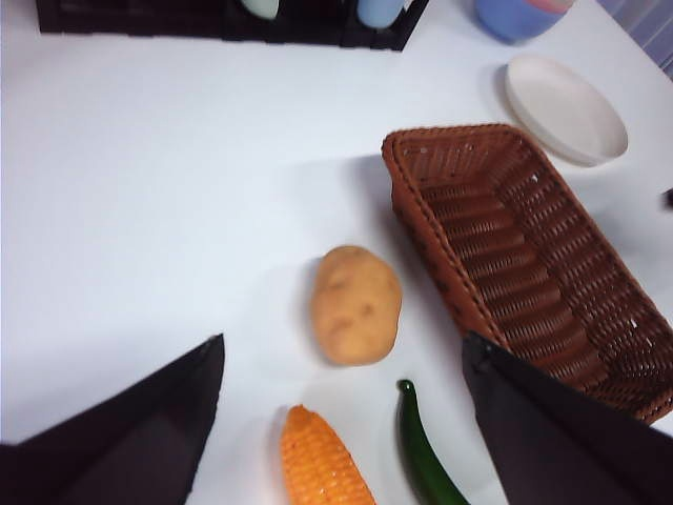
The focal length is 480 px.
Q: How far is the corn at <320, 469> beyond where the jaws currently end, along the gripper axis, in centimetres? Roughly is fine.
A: 10
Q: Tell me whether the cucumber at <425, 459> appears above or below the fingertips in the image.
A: below
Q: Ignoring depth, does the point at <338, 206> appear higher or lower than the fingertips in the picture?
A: higher
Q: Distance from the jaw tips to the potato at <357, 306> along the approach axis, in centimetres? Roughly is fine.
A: 17
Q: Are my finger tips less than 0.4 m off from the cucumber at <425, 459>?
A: yep
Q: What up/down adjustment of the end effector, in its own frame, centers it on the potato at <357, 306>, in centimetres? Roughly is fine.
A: down: 7
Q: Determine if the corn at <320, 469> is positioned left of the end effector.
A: yep
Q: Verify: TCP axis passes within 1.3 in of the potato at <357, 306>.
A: nope
